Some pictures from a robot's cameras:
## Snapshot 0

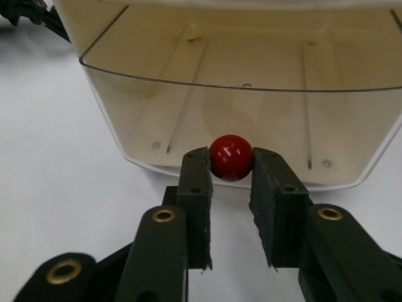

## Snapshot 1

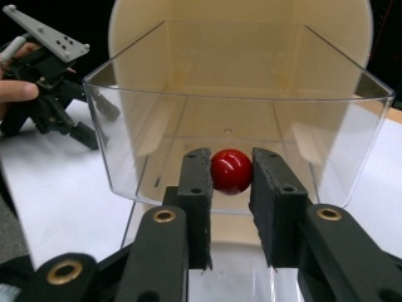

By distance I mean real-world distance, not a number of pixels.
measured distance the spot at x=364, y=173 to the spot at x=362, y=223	8.4 cm
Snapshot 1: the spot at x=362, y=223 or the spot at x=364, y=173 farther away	The spot at x=364, y=173
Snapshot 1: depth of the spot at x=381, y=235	25.1 cm
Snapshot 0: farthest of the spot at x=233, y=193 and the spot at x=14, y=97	The spot at x=14, y=97
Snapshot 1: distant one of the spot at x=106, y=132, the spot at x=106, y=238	The spot at x=106, y=238
